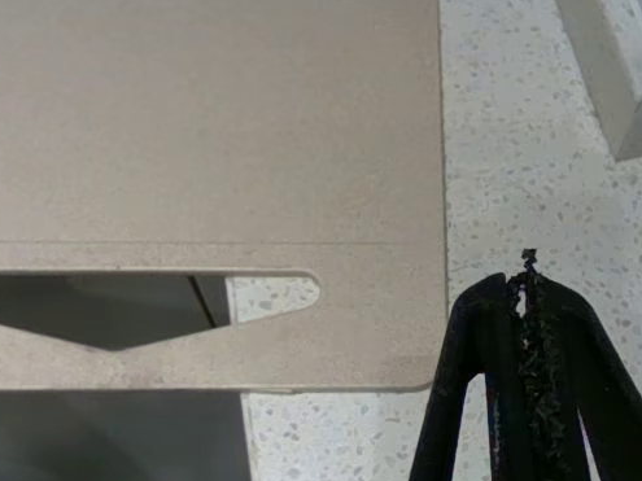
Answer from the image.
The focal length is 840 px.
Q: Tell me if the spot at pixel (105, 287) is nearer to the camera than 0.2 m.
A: No
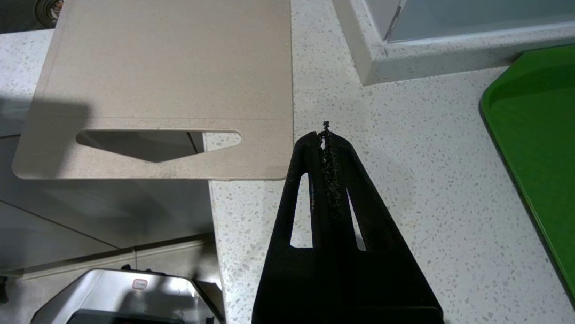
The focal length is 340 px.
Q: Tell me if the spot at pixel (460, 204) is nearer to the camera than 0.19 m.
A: No
